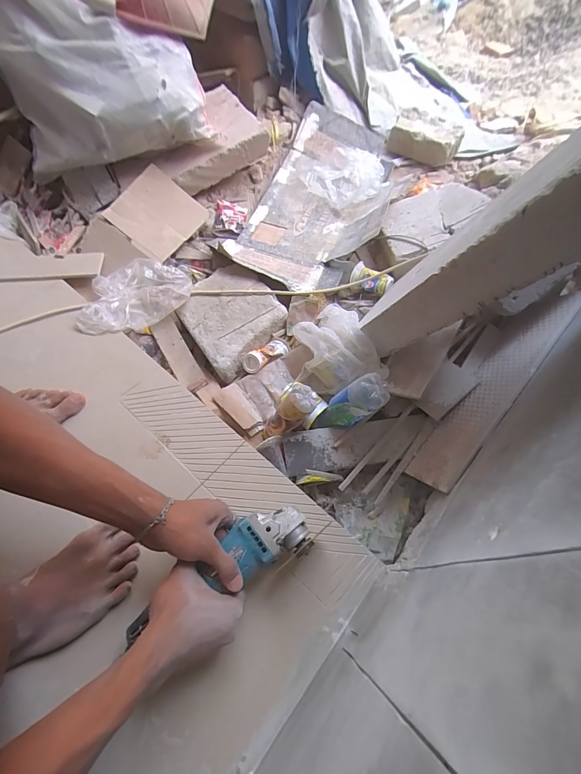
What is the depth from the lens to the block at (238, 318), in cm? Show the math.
Opposite edges: (197, 346), (266, 285)
Actual size across the line of sight ~ 20.8 cm
Size in the image = sqrt((266 - 197)**2 + (346 - 285)**2) = 92 px
Focal length ~ 330 px
Depth = focal length * actual size / size in the image = 330 * 20.8 / 92 = 74.6 cm
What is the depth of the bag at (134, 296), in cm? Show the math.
Opposite edges: (76, 327), (189, 277)
Actual size across the line of sight ~ 27.9 cm
Size in the image = sqrt((189 - 76)**2 + (327 - 277)**2) = 124 px
Depth = focal length * actual size / size in the image = 330 * 27.9 / 124 = 74.2 cm
